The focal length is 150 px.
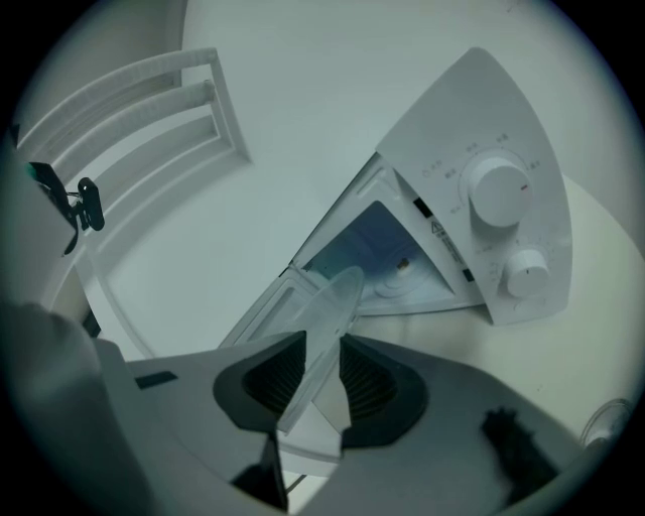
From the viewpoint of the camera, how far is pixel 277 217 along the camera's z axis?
2.210 ft

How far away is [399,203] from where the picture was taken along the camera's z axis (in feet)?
0.442

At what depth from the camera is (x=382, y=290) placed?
1.159 ft

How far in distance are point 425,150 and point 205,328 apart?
2.229ft

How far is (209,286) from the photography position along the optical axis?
48.1 cm

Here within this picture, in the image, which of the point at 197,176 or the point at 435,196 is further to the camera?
the point at 197,176

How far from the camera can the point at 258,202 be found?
657 mm

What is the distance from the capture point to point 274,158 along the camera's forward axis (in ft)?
1.964

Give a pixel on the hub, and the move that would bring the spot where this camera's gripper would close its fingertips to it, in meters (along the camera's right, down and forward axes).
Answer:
(403, 267), offset (0.195, -0.035, 0.238)

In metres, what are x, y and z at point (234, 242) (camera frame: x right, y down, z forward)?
(-0.368, -0.072, 0.565)

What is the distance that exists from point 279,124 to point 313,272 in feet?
1.896

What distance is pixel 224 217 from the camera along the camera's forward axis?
22.60 inches

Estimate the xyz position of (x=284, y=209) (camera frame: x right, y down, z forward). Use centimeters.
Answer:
(-19.4, -24.4, 70.0)

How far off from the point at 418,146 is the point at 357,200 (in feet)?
0.300

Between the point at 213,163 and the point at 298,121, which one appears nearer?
the point at 298,121

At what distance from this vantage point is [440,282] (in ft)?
0.700

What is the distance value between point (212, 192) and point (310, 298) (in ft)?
2.173

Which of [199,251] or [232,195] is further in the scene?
[232,195]
